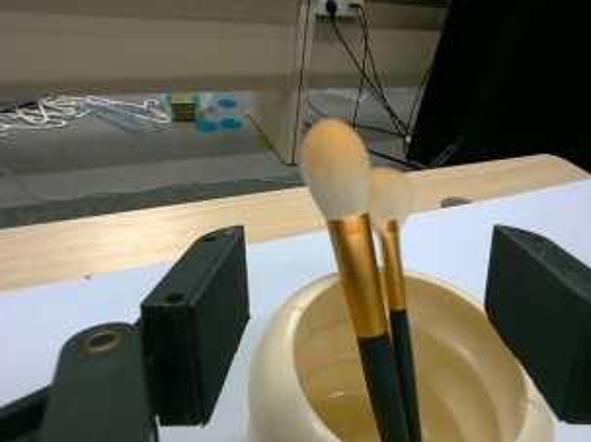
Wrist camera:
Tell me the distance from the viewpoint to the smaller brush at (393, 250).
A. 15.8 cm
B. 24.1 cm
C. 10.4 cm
A
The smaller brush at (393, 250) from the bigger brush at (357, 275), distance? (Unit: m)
0.020 m
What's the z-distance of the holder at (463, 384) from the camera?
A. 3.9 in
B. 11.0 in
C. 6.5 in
C
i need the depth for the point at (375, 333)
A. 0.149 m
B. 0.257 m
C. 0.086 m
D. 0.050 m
A
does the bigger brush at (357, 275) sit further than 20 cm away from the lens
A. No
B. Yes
A
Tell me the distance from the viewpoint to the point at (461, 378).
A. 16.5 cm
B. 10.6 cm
A
